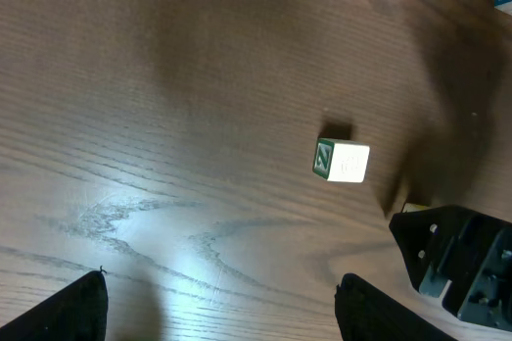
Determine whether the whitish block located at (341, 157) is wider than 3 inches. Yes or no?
no
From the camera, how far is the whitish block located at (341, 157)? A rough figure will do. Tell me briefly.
I'd estimate 9 inches.
